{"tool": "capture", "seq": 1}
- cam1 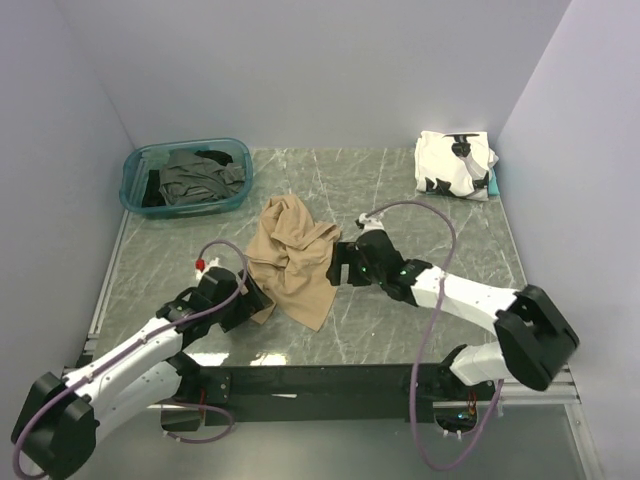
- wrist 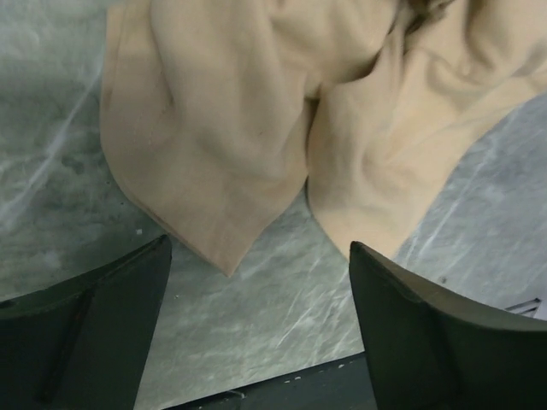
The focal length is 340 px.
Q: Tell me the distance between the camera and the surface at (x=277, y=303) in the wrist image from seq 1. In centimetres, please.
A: about 21.9cm
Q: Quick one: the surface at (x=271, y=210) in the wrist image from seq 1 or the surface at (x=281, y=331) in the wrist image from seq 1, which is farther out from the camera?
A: the surface at (x=281, y=331) in the wrist image from seq 1
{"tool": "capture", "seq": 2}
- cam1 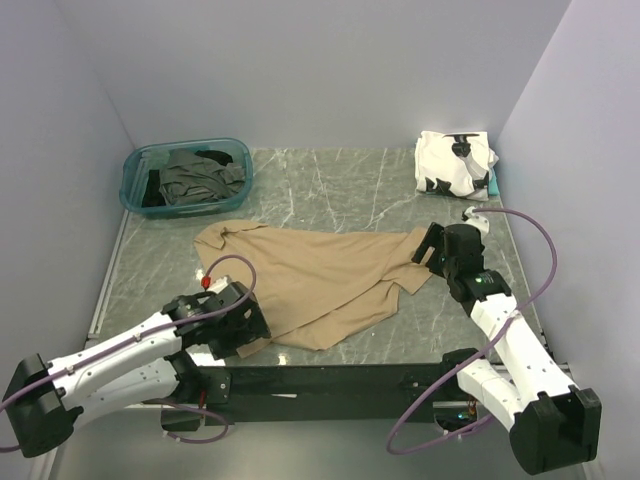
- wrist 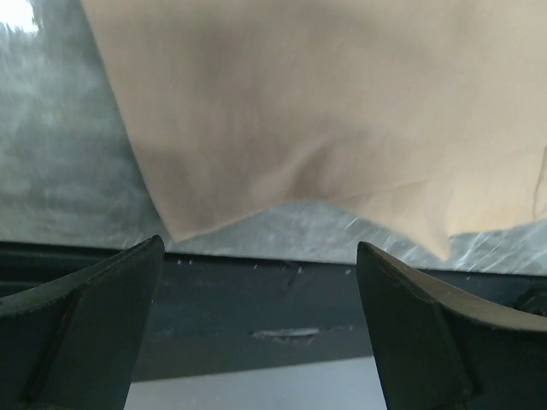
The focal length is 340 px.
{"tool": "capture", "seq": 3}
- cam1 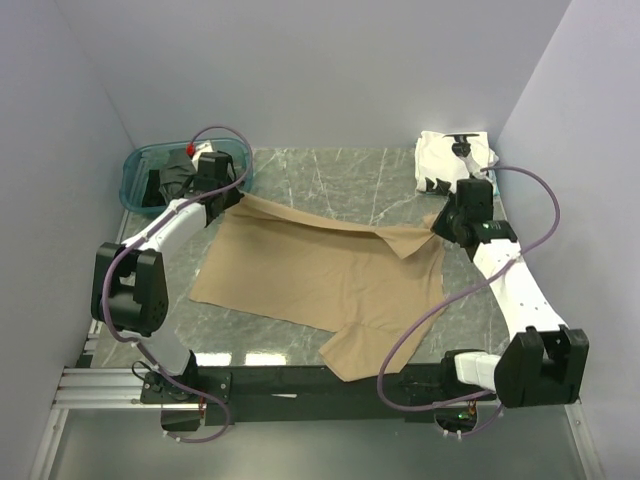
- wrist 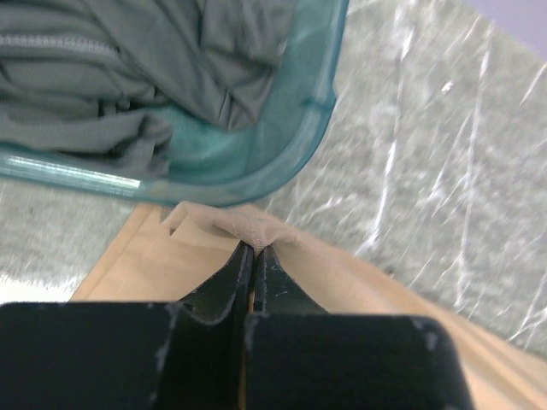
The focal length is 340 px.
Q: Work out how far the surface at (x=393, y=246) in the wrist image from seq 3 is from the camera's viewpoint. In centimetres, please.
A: about 31.8cm
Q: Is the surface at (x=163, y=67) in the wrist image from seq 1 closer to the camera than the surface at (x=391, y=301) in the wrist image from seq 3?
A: yes
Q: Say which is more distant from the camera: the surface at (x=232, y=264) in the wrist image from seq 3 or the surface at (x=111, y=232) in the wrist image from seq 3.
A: the surface at (x=111, y=232) in the wrist image from seq 3
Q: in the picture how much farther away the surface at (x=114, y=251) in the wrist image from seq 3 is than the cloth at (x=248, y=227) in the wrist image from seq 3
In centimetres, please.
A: about 9.6cm
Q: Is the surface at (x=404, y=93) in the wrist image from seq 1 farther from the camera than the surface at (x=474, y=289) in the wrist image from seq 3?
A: no
